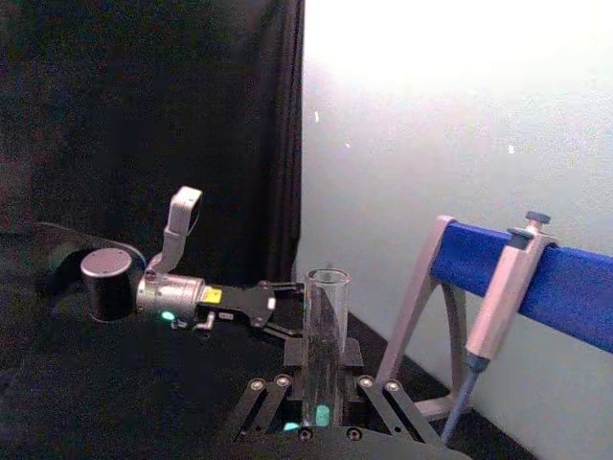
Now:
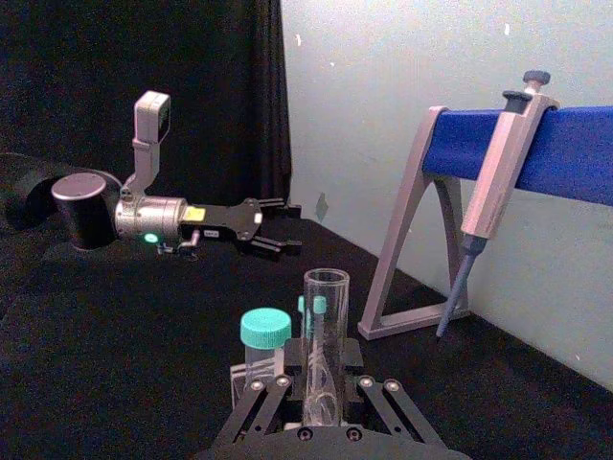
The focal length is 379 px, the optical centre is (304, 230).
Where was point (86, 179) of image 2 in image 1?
[114, 256]
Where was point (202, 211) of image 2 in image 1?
[219, 292]
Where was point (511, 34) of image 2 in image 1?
[516, 155]
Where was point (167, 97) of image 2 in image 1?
[199, 194]
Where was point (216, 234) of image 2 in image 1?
[231, 316]
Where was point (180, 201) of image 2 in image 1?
[199, 282]
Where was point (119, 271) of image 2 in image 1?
[127, 333]
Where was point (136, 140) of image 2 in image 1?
[168, 230]
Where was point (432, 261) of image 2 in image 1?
[435, 350]
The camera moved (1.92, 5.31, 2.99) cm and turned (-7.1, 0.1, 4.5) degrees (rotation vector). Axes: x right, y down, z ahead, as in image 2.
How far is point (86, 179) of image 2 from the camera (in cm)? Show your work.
Match in image 1: (114, 256)
Lens distortion: small
Corrected for the turn = (114, 256) rotated by (7.1, -0.1, -4.5) degrees = (115, 224)
Disparity in y = 224 − 179 = 45 px
Pixels from centre = 224 − 230 = -6 px
Depth = (focal length × move down − pixels from centre × move ahead) / disparity = (379 × 5.31 − (-6) × 2.99) / 45 = (2012.49 − (-17.94)) / 45 = 2030.43 / 45 = 45.1 cm
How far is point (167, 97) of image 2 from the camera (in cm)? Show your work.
Match in image 1: (199, 194)
Lens distortion: small
Corrected for the turn = (199, 194) rotated by (7.1, -0.1, -4.5) degrees = (192, 154)
Disparity in y = 154 − 97 = 57 px
Pixels from centre = 154 − 230 = -76 px
Depth = (focal length × move down − pixels from centre × move ahead) / disparity = (379 × 5.31 − (-76) × 2.99) / 57 = (2012.49 − (-227.24)) / 57 = 2239.73 / 57 = 39.3 cm
